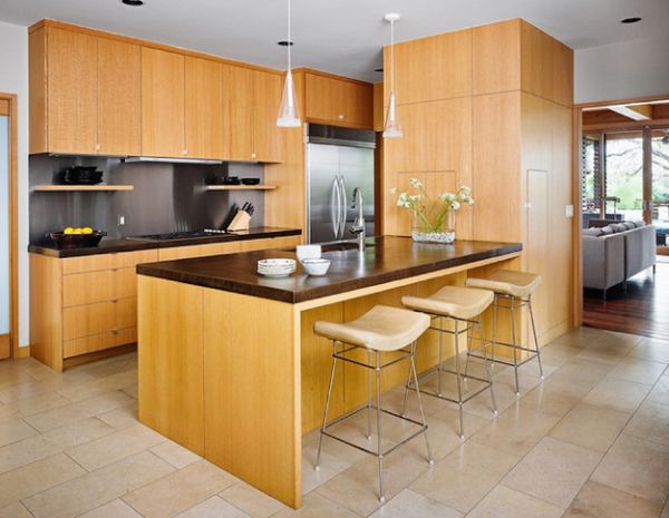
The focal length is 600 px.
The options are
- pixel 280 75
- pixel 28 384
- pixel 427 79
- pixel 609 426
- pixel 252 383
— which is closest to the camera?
pixel 252 383

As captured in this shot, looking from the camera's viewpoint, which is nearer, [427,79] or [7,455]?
[7,455]

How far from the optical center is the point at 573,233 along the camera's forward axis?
562 cm

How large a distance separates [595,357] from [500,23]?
2.61 m

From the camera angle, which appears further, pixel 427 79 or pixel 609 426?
pixel 427 79

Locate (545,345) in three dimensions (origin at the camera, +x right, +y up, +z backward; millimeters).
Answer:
(1731, -713, -4906)

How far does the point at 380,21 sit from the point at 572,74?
200 centimetres

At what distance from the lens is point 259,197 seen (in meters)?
6.46

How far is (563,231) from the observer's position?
537 cm

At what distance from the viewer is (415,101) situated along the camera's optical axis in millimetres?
4934

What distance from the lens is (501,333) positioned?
15.4 ft

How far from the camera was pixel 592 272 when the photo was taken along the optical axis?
22.3 ft

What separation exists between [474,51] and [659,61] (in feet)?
5.62

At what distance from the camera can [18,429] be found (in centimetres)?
327

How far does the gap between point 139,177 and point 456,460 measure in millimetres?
3775

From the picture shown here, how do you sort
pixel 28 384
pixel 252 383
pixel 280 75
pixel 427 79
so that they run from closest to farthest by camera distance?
pixel 252 383
pixel 28 384
pixel 427 79
pixel 280 75

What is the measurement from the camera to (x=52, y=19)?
14.2 feet

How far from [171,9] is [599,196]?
9646mm

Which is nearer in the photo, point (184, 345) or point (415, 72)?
point (184, 345)

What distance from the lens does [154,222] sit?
5.46 metres

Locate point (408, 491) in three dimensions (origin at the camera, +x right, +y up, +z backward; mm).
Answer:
(317, -997, -2562)

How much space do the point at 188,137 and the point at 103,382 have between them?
90.8 inches

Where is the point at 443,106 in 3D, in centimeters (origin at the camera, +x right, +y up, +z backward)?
(87, 122, -478)
